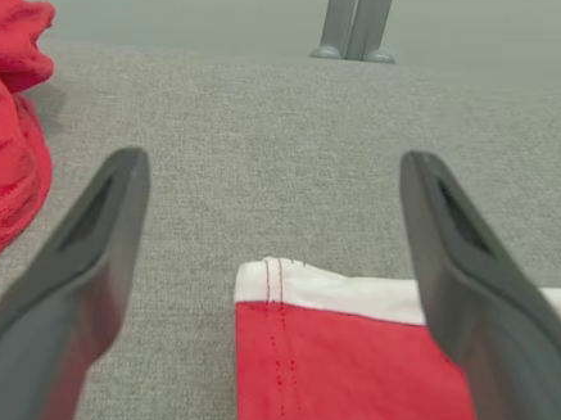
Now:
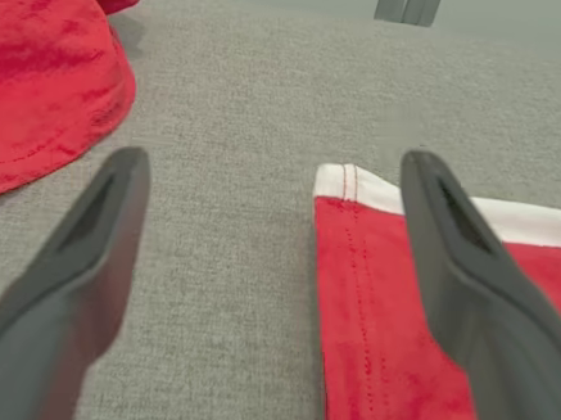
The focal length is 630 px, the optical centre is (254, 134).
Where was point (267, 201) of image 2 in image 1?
[197, 299]
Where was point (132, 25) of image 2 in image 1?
[52, 94]
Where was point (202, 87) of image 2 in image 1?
hidden
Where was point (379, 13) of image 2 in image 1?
[325, 39]
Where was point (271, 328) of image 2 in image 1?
out of view
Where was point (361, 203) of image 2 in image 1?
[288, 303]
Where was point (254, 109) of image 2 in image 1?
[184, 185]
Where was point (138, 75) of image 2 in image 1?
[55, 156]
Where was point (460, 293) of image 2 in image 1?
on the gripper
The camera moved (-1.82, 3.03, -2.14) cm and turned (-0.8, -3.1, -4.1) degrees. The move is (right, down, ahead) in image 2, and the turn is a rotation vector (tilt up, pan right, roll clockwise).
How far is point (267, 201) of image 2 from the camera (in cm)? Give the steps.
Match in image 1: (197, 299)
Lens distortion: small
Corrected for the turn = (197, 299) rotated by (0.8, 3.1, 4.1) degrees = (220, 286)
Parallax in y = 286 - 201 = 85 px
Pixels from centre = 286 - 134 = 152 px
Depth = (focal length × move down - pixels from centre × move ahead) / parallax = (630 × 3.03 - 152 × (-2.14)) / 85 = (1908.9 - (-325.28)) / 85 = 2234.18 / 85 = 26.3 cm
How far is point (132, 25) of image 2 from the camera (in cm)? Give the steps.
Match in image 1: (52, 94)
Lens distortion: small
Corrected for the turn = (52, 94) rotated by (0.8, 3.1, 4.1) degrees = (92, 73)
Parallax in y = 73 - 25 = 48 px
Pixels from centre = 73 - 134 = -61 px
Depth = (focal length × move down - pixels from centre × move ahead) / parallax = (630 × 3.03 - (-61) × (-2.14)) / 48 = (1908.9 - 130.54) / 48 = 1778.36 / 48 = 37.0 cm
